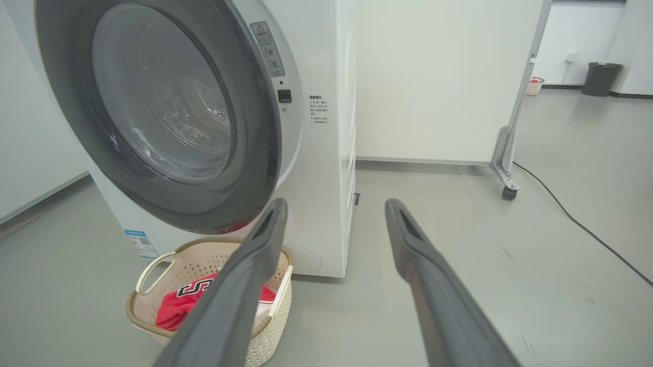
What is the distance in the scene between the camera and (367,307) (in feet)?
1.965

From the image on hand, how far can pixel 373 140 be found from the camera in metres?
1.062

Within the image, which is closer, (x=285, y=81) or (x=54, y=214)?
(x=285, y=81)

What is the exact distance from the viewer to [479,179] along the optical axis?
108.1cm

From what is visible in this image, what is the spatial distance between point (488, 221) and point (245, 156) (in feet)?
2.718

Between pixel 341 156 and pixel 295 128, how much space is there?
0.096m

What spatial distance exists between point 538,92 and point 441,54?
2.630m

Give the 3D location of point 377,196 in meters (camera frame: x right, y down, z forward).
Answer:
(0.207, -0.029, 1.010)

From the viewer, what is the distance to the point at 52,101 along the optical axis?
436 mm

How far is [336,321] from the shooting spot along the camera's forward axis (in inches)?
22.50

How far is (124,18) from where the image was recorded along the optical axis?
1.203 ft

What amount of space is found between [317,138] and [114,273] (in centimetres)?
74.4

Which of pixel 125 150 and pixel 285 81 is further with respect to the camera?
pixel 125 150

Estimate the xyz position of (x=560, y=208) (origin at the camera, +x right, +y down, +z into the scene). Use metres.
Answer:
(0.851, 0.017, 0.872)

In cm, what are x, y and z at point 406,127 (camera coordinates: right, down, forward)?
(32.7, -30.8, 100.7)

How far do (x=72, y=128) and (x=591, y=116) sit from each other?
2911 mm

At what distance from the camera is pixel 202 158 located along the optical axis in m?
0.513

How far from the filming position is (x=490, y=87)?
872 millimetres

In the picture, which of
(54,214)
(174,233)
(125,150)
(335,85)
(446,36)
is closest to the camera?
(335,85)

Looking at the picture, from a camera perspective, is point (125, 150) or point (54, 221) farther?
point (54, 221)

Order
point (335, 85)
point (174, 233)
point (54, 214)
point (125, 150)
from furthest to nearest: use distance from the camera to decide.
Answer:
point (54, 214)
point (174, 233)
point (125, 150)
point (335, 85)

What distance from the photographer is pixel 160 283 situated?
0.525 meters

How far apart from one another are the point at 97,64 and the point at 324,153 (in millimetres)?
430
